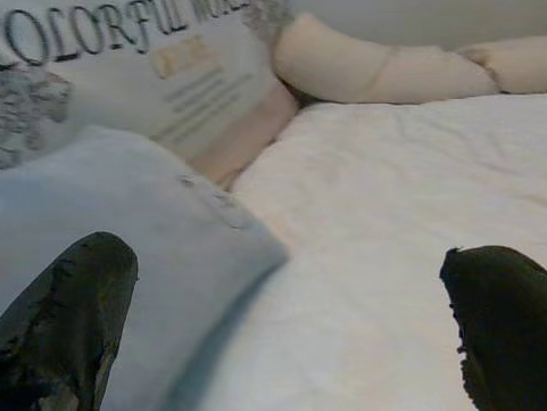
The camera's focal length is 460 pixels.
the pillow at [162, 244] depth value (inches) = 13.3
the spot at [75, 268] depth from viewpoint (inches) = 3.1
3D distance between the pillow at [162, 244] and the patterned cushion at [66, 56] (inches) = 11.9
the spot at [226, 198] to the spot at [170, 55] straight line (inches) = 14.1
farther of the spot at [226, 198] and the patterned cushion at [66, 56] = patterned cushion at [66, 56]
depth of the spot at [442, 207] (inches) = 24.3
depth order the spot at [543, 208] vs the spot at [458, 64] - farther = spot at [458, 64]
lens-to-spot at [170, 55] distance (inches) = 27.7
